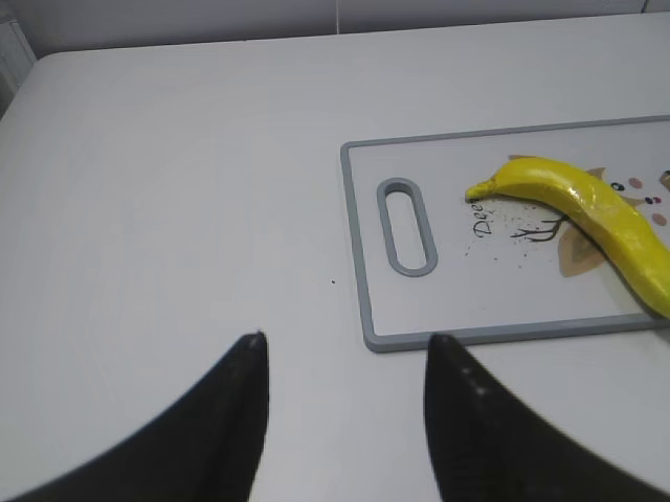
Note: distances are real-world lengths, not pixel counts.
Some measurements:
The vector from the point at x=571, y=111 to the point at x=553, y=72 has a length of 7.0 centimetres.
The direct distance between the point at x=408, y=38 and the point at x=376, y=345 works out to 43.1 centimetres.
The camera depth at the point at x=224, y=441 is 8.2 centimetres.
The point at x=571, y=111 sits 53.0 centimetres from the camera.
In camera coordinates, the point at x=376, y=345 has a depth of 36.7 centimetres.
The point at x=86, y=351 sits 38.4 centimetres from the camera.
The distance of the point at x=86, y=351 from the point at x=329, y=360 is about 18.1 centimetres.
